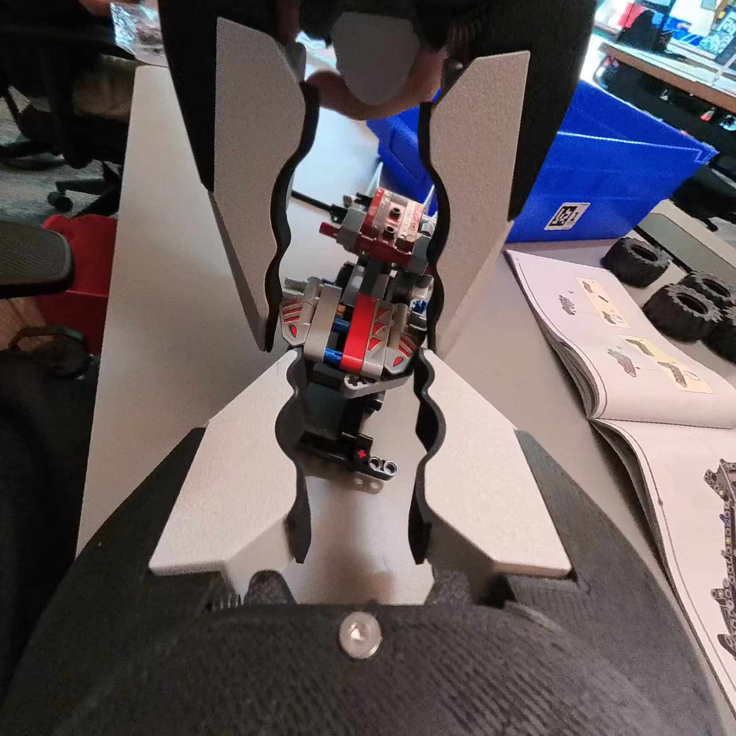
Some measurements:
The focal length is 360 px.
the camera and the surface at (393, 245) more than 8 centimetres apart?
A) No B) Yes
B) Yes
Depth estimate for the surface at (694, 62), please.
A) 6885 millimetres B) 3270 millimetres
B) 3270 millimetres
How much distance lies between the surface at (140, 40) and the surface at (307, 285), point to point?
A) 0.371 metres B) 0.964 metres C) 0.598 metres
C) 0.598 metres
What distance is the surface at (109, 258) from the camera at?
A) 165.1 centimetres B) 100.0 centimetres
B) 100.0 centimetres
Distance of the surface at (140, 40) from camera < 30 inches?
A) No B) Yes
B) Yes
